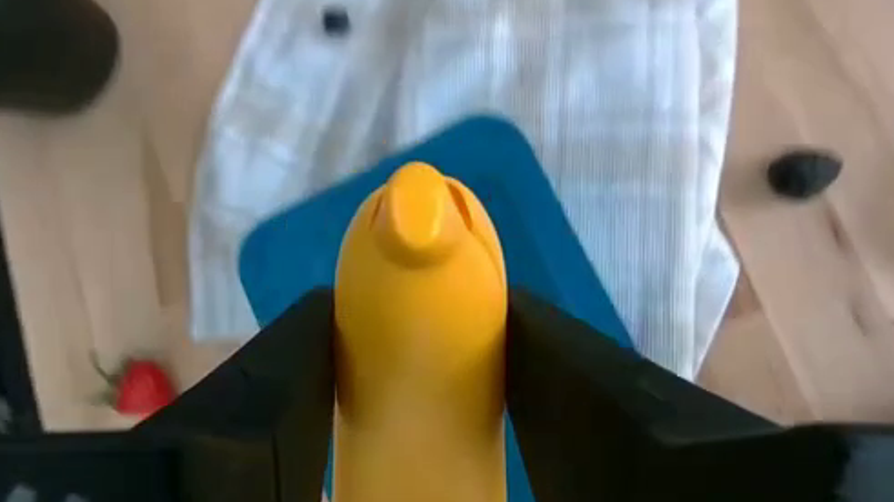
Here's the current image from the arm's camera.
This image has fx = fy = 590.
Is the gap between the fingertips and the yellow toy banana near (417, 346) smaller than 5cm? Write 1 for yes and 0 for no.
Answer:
1
